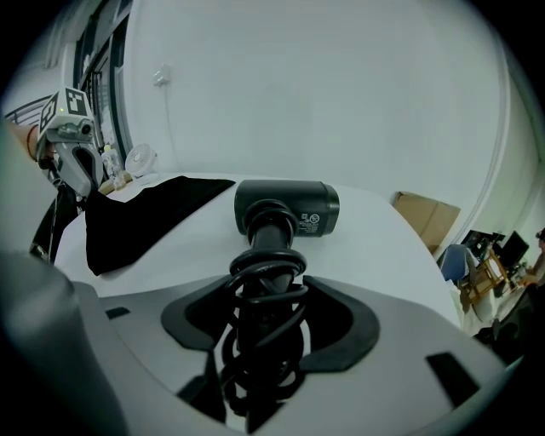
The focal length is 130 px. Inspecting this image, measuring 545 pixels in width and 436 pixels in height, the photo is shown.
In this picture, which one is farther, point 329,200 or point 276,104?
point 276,104

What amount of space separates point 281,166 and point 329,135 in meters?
0.209

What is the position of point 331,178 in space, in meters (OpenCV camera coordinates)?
(0.244, -0.146, 0.471)

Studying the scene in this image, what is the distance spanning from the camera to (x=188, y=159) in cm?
54.8

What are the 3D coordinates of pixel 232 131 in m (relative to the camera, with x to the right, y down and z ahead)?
(-0.148, -0.326, 0.439)

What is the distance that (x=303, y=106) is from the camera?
1.131ft

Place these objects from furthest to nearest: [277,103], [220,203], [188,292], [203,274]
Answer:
[277,103]
[220,203]
[203,274]
[188,292]

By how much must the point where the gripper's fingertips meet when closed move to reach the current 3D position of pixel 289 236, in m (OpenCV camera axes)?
(0.026, -0.033, 0.015)

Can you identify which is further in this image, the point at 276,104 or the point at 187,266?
the point at 276,104

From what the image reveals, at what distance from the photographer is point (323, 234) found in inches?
5.72

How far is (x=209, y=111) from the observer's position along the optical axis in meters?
0.403

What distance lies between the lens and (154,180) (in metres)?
0.464

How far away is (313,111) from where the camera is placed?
34.8 cm

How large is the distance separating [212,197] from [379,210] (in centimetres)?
36.2

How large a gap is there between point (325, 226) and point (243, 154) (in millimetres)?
465

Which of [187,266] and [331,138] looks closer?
[187,266]

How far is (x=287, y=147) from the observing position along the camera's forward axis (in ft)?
1.444

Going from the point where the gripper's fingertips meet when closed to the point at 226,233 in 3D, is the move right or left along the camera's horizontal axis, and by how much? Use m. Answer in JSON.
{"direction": "left", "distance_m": 0.054}

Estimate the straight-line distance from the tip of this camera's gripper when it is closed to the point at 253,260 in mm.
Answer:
24

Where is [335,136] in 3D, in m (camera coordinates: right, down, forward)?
(0.228, -0.275, 0.383)

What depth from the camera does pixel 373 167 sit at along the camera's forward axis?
40.3 centimetres

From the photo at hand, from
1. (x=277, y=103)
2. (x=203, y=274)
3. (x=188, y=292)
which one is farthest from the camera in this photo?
(x=277, y=103)

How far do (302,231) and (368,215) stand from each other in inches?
6.26

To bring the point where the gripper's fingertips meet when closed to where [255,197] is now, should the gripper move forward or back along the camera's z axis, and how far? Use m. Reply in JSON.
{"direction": "forward", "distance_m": 0.031}

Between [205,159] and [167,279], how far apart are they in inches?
22.16

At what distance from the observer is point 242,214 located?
0.138 meters

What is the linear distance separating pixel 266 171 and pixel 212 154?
0.258 m
